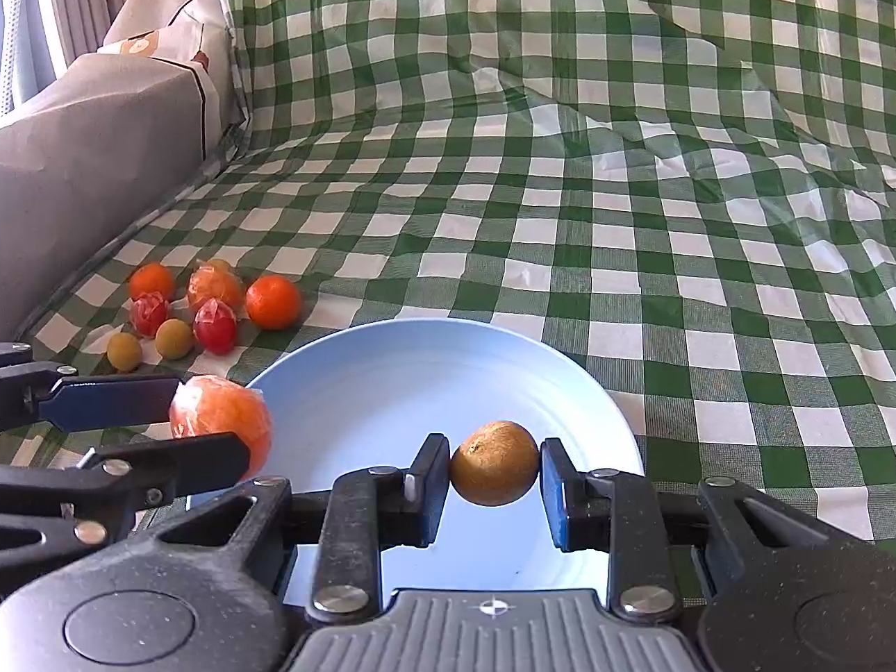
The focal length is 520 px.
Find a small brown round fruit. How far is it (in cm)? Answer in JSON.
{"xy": [493, 464], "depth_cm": 12.3}
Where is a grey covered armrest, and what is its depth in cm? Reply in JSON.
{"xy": [70, 166], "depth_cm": 32.3}
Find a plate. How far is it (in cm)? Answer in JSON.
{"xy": [390, 388], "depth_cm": 27.3}
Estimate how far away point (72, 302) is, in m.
0.329
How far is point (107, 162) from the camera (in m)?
0.365
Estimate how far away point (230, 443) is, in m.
0.141
